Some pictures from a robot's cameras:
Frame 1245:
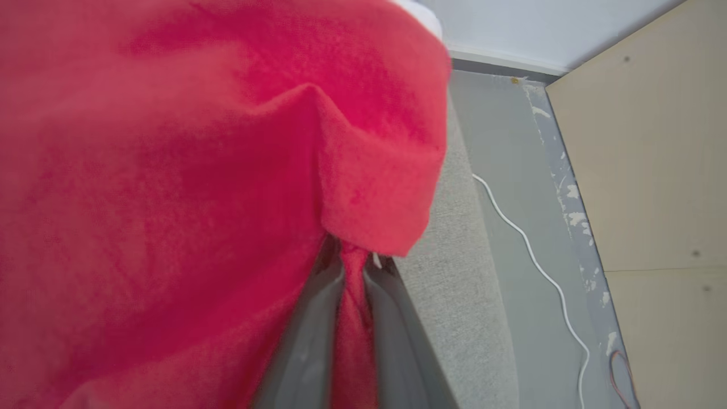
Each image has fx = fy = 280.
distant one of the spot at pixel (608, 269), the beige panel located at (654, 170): the spot at pixel (608, 269)
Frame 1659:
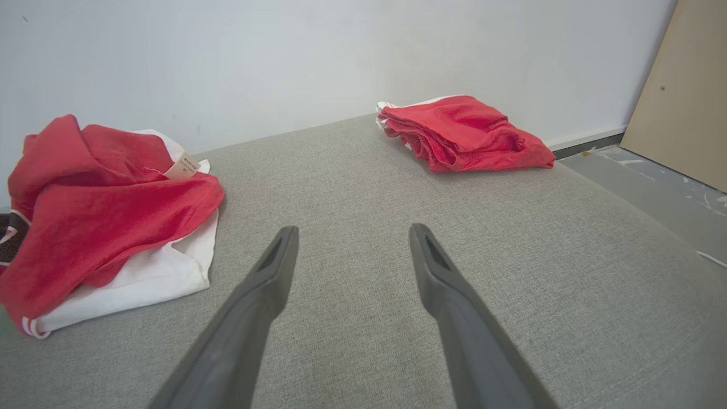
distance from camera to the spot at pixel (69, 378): 17.0 cm
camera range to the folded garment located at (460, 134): 28.1 cm
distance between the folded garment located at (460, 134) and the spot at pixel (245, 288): 26.5 cm
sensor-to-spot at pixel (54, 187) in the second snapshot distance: 18.9 cm
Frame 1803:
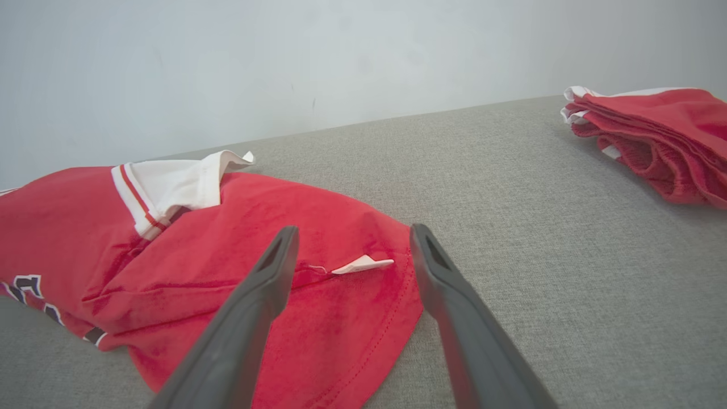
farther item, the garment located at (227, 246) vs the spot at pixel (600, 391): the garment located at (227, 246)
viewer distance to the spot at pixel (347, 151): 32.3 cm
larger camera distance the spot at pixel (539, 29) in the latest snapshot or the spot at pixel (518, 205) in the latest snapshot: the spot at pixel (539, 29) in the latest snapshot
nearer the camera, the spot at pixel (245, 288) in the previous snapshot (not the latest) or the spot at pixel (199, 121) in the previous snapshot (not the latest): the spot at pixel (245, 288) in the previous snapshot (not the latest)
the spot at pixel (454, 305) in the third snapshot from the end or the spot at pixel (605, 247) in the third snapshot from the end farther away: the spot at pixel (605, 247) in the third snapshot from the end
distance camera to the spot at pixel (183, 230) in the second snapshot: 24.0 cm
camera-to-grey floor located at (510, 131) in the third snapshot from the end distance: 75.2 cm
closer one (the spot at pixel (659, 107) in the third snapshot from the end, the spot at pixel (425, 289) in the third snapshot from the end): the spot at pixel (425, 289) in the third snapshot from the end
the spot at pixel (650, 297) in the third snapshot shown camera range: 14.7 cm
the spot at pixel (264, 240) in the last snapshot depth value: 19.2 cm
